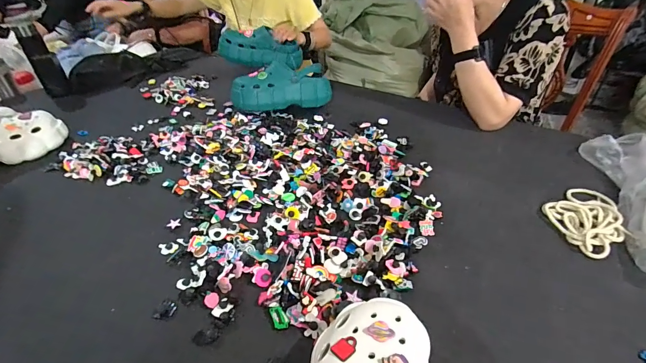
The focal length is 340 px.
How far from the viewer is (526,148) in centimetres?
74.2

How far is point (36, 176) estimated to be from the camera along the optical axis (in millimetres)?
723

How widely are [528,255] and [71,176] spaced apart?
2.900ft

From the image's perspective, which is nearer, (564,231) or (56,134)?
(564,231)

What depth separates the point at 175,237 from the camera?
57.4 cm

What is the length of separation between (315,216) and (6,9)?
1.865m

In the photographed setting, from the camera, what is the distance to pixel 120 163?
2.413 ft

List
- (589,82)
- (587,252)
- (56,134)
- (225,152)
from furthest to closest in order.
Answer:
(589,82) → (56,134) → (225,152) → (587,252)

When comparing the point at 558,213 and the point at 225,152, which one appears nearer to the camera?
the point at 558,213

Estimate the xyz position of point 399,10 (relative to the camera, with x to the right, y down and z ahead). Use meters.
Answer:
(0.505, -1.126, 2.209)

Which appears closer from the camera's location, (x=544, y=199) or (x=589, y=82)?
(x=544, y=199)

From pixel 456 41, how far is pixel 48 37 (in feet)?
6.281

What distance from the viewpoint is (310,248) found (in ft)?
1.699

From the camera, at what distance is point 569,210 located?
0.565 meters

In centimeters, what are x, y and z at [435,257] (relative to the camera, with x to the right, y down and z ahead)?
(17.3, 11.8, 51.9)

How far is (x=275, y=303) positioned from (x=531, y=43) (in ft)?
2.516

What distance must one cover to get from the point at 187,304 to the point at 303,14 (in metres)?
1.127

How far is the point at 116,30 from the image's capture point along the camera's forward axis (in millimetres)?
1645

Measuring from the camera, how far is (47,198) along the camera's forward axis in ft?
2.218

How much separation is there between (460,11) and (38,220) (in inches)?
37.79

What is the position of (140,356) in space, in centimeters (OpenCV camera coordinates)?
(-22.4, 21.4, 41.2)

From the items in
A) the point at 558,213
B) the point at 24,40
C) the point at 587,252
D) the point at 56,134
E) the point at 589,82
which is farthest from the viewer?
the point at 589,82

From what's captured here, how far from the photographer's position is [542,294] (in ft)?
1.503
